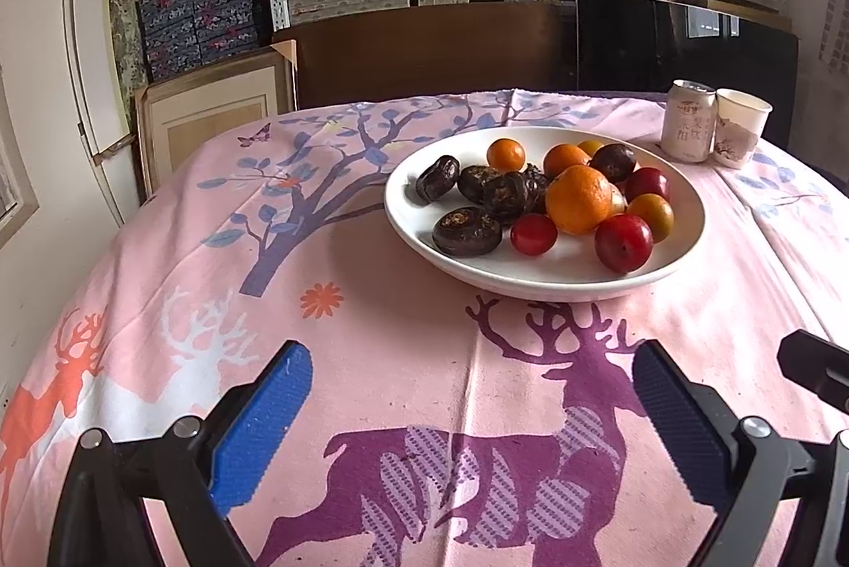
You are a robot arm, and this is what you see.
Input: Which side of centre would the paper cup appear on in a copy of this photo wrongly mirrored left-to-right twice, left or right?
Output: right
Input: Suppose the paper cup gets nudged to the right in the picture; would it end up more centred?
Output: no
